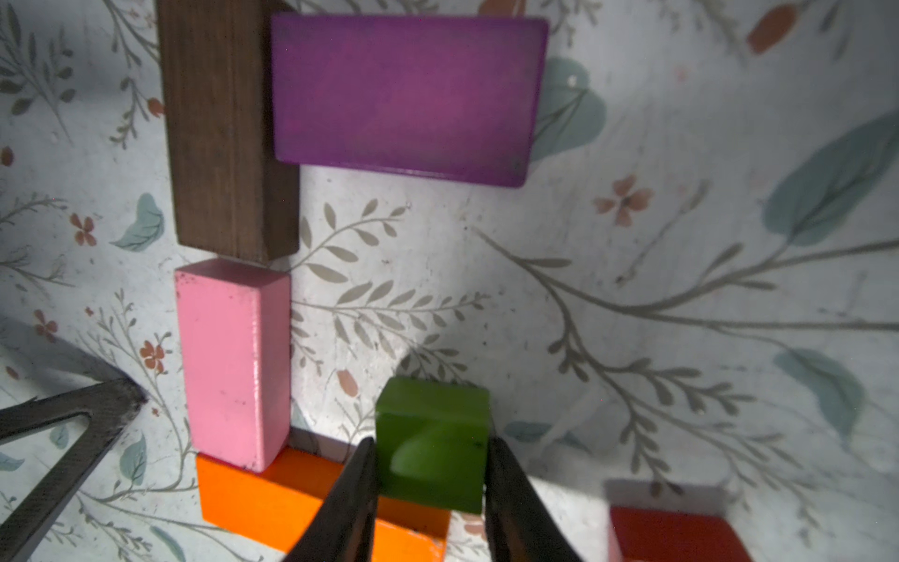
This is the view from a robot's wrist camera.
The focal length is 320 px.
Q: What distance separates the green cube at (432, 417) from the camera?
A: Around 8.1 cm
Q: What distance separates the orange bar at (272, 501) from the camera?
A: Around 10.5 cm
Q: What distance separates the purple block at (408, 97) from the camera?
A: Around 6.6 cm
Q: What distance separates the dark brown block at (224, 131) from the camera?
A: Around 7.7 cm
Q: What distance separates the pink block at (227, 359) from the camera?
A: Around 9.4 cm
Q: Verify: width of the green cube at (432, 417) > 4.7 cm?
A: No
